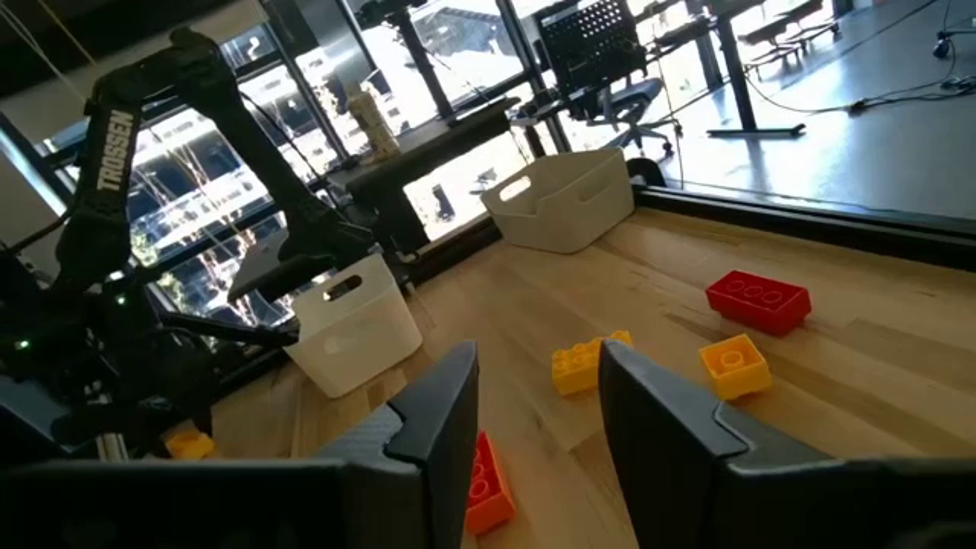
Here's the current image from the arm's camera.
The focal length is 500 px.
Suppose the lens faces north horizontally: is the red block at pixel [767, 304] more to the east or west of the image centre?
East.
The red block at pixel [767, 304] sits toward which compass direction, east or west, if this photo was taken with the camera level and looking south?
West.
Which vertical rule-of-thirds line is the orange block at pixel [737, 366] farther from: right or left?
Left.
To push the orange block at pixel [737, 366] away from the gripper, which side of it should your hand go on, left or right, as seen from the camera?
Left.
